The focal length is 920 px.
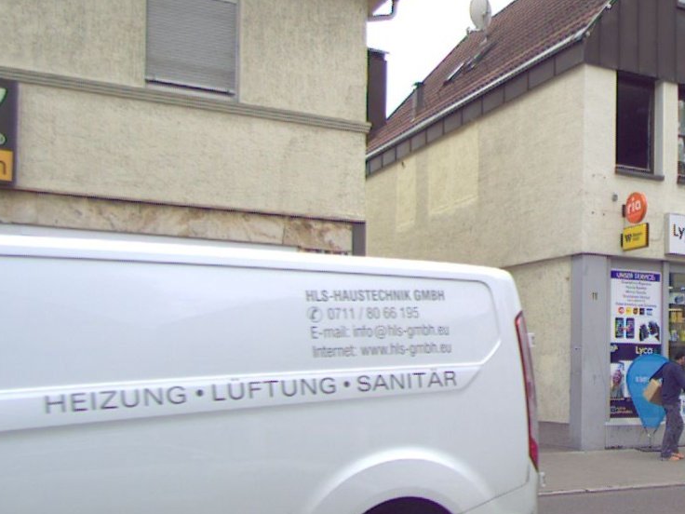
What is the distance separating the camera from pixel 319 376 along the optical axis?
4.53 m

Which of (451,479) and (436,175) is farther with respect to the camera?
(436,175)

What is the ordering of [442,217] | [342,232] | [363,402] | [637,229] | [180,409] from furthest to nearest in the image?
[442,217], [637,229], [342,232], [363,402], [180,409]

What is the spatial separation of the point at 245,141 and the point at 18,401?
9512 millimetres

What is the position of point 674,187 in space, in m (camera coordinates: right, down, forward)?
(5.86, -1.25, 15.73)

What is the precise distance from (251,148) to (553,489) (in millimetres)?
9243

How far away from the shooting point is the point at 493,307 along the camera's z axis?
495 cm

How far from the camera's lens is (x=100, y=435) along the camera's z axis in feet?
13.6

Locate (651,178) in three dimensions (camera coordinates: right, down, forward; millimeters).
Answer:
(5380, -1377, 15574)

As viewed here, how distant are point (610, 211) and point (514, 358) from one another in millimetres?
10986

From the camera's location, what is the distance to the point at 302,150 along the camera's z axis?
536 inches

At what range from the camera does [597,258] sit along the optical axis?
1512 centimetres

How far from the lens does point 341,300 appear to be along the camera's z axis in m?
4.67

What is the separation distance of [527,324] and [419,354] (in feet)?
2.24

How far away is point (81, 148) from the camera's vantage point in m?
12.7

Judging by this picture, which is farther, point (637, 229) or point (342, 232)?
point (637, 229)

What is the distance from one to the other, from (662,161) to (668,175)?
268 mm

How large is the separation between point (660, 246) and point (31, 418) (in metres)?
13.3

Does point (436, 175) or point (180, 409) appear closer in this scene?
point (180, 409)

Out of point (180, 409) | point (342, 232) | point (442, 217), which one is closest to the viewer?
point (180, 409)

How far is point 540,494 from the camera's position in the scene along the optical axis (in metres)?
4.80

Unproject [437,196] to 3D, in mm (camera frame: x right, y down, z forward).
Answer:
(2142, -1291, 20527)

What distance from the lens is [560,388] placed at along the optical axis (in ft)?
16.4
